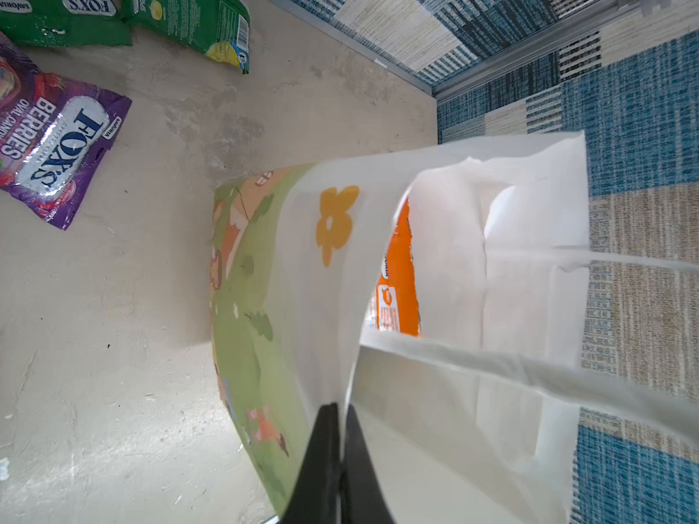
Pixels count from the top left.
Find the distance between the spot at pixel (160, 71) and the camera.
0.329m
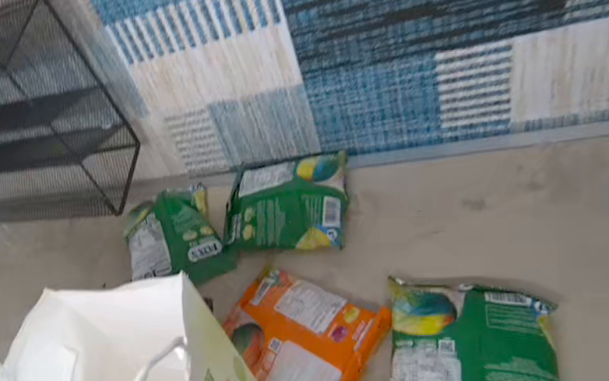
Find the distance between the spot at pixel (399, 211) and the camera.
0.675m
